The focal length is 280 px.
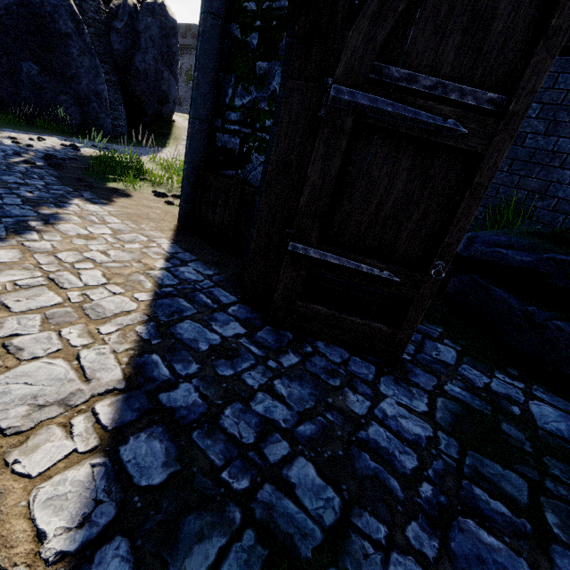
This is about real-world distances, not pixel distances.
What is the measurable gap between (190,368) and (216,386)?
0.85 feet

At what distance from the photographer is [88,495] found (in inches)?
50.0

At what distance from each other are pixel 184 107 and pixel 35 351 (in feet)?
199

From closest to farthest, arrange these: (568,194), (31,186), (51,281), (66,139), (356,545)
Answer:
(356,545) → (51,281) → (568,194) → (31,186) → (66,139)

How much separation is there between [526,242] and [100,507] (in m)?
4.30

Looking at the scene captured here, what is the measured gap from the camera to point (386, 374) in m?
2.65

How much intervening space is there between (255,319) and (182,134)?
24.8 m

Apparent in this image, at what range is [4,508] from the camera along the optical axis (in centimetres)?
116

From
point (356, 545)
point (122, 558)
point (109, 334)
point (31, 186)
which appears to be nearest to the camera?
point (122, 558)

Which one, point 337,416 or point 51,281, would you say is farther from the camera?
point 51,281

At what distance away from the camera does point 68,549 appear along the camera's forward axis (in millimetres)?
1100

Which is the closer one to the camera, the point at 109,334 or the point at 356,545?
the point at 356,545

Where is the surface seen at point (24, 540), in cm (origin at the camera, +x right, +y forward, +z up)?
(-100, 109, -98)

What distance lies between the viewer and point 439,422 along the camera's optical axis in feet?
7.31

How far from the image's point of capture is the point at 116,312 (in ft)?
8.18

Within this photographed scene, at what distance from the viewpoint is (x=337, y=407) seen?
84.1 inches

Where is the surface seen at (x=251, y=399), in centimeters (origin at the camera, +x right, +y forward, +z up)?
(-23, 200, -80)

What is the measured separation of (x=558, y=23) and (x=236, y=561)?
341cm

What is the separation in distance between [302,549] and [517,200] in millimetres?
5304

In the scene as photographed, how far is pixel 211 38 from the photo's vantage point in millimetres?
4152

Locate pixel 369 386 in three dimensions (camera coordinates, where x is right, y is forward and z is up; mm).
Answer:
(725, 2455, -871)

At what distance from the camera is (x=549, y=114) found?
13.2 feet

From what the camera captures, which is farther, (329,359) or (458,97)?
(329,359)
